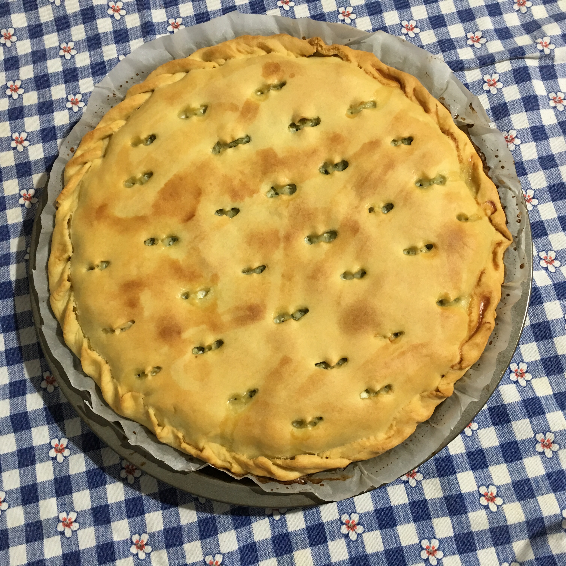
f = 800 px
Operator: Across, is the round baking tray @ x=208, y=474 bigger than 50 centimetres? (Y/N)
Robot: N
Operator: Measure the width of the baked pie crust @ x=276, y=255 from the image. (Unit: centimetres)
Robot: 28.7 centimetres
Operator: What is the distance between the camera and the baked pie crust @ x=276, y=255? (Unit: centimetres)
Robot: 50.9 centimetres
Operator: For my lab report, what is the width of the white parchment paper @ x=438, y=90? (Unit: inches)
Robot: 13.1 inches
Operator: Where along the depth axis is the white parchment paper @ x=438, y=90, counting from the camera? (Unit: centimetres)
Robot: 55.9 centimetres
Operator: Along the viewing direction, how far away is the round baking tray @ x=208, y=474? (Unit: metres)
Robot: 0.526 metres
